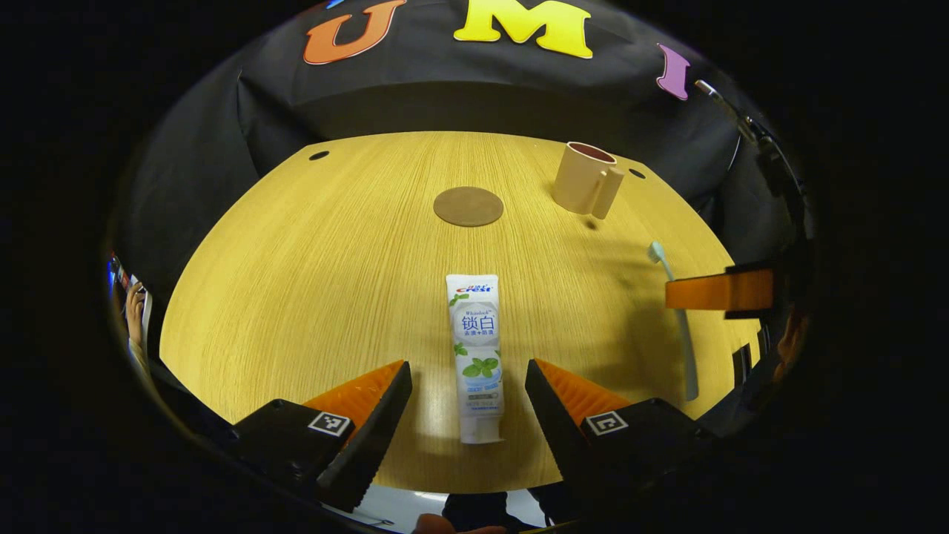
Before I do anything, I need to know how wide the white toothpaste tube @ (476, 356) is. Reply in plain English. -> The real width of the white toothpaste tube @ (476, 356) is roughly 3.1 cm.
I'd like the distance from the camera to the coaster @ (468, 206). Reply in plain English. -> Measured from the camera, the coaster @ (468, 206) is 28.8 cm away.
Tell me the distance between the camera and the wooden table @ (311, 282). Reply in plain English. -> The camera is separated from the wooden table @ (311, 282) by 20.2 cm.
